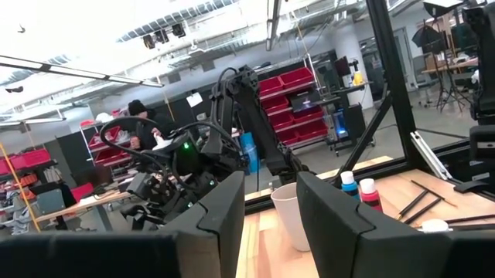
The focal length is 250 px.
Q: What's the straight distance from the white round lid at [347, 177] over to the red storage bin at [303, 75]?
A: 4.253 metres.
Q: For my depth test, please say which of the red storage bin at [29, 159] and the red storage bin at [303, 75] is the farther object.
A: The red storage bin at [303, 75].
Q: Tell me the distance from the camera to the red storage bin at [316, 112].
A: 4.480 metres.
